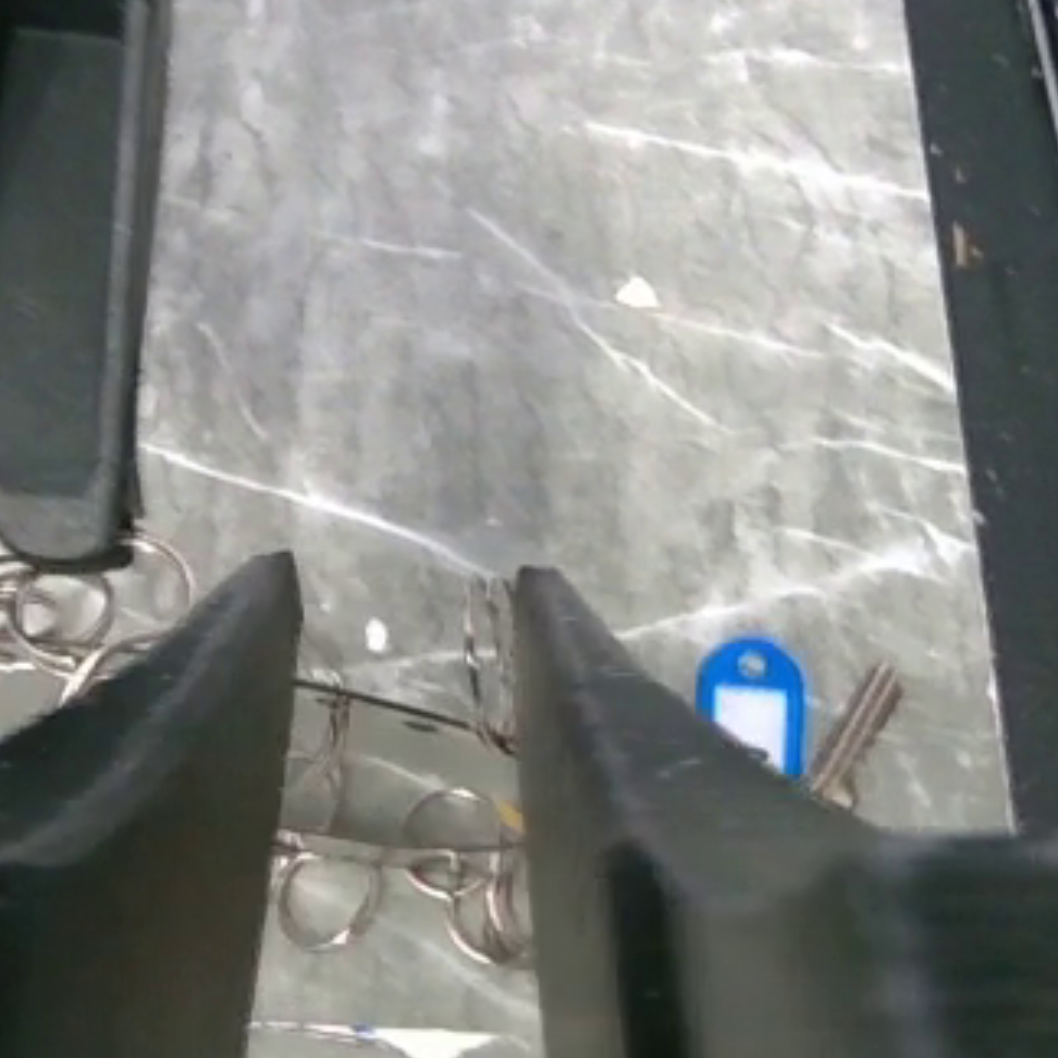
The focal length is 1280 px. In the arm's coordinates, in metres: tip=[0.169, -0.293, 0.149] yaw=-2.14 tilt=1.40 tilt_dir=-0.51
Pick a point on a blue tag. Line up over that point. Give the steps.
Blue tag: pixel (755, 687)
Spot straight below the gripper: (611, 840)
Error right in the image: about 0.032 m
Error up in the image: about 0.030 m
Image right, in the arm's axes = (cos(yaw), sin(yaw)) = (cos(-2.14), sin(-2.14)) = (-0.539, -0.842)
Image up, in the arm's axes = (-sin(yaw), cos(yaw)) = (0.842, -0.539)
Move = error right * image right + error up * image up = 0.032 * (-0.539, -0.842) + 0.030 * (0.842, -0.539) = (0.008, -0.043) m
Goal = tip + move = (0.169, -0.293) + (0.008, -0.043) = (0.177, -0.336) m
Distance to move = sqrt(0.008^2 + (-0.043)^2) = 0.044 m
Lined up to begin with (within 0.02 m)? 0.044 >= 0.02, so no
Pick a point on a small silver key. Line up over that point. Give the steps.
Small silver key: pixel (876, 697)
Spot straight below the gripper: (611, 840)
Error right in the image: about 0.057 m
Error up in the image: about 0.027 m
Image right, in the arm's axes = (cos(yaw), sin(yaw)) = (cos(-2.14), sin(-2.14)) = (-0.539, -0.842)
Image up, in the arm's axes = (-sin(yaw), cos(yaw)) = (0.842, -0.539)
Move = error right * image right + error up * image up = 0.057 * (-0.539, -0.842) + 0.027 * (0.842, -0.539) = (-0.008, -0.063) m
Goal = tip + move = (0.169, -0.293) + (-0.008, -0.063) = (0.161, -0.356) m
Distance to move = sqrt((-0.008)^2 + (-0.063)^2) = 0.064 m
Lined up to begin with (within 0.02 m)? 0.064 >= 0.02, so no
